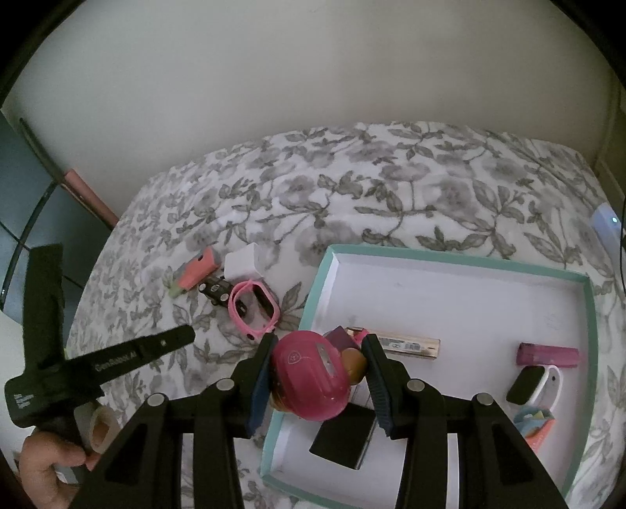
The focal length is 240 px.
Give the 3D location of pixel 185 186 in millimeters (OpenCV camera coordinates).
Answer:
(-319, -217, 493)

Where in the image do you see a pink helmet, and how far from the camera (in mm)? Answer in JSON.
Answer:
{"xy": [309, 372], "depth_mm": 87}

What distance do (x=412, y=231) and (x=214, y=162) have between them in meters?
0.49

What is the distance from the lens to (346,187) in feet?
0.99

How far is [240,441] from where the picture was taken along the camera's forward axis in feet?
0.64

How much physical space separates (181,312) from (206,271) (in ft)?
0.23

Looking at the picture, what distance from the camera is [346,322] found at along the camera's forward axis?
0.22 metres

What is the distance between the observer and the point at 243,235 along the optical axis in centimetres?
32.0

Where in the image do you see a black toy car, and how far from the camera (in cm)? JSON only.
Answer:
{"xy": [213, 292], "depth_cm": 25.7}

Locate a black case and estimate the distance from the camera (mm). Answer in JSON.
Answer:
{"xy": [344, 437], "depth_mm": 149}

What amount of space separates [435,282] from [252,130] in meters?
0.53

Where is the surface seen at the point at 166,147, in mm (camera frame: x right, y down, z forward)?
(-489, -418, 586)

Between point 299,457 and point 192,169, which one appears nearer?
point 299,457

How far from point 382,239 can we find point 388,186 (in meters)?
0.08

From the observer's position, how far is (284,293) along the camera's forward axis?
0.26 meters

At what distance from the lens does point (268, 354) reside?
0.321ft

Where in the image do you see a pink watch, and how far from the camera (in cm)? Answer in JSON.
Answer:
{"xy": [254, 305], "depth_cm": 26.7}

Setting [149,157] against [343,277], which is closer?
[343,277]

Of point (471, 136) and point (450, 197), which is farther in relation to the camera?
point (471, 136)

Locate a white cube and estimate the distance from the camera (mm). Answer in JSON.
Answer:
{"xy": [241, 262], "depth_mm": 266}

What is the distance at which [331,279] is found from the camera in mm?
245

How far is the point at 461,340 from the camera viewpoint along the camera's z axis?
17.9cm

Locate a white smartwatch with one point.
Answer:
[536, 386]
